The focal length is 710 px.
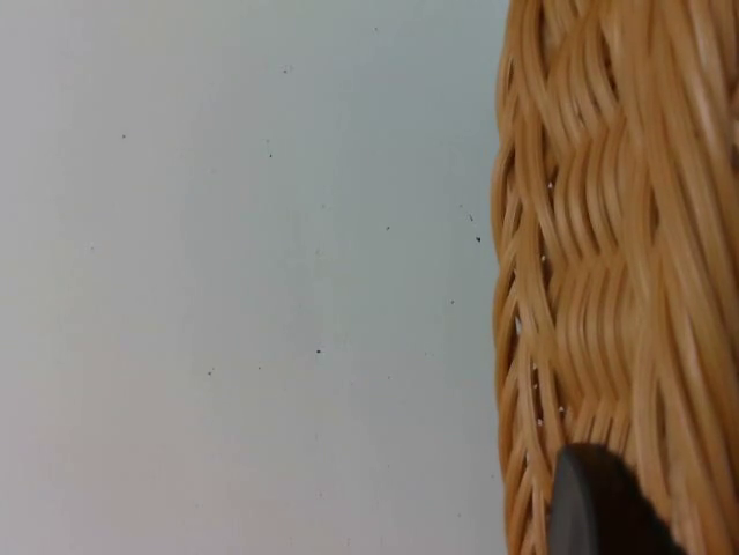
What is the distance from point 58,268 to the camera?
0.258 m

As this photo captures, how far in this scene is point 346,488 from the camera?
0.284 m

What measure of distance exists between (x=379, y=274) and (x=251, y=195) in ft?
0.211

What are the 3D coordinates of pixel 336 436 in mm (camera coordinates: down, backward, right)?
(59, -287, -15)

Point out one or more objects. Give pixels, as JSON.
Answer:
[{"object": "woven basket wall", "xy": [612, 254]}]

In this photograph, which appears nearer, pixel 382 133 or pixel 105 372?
pixel 105 372

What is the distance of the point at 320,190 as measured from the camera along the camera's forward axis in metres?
0.307

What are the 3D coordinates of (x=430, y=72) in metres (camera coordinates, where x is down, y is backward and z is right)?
(-0.106, -0.345, 0.027)

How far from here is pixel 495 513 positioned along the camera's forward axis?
30.8cm

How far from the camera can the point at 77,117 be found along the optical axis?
272mm

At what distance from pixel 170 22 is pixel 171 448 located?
0.566ft

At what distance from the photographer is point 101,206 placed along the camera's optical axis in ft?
0.882

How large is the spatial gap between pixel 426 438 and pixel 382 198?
0.108 metres

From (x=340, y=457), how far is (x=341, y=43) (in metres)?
0.186

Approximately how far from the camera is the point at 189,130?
28.9 cm

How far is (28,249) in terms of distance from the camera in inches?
10.05
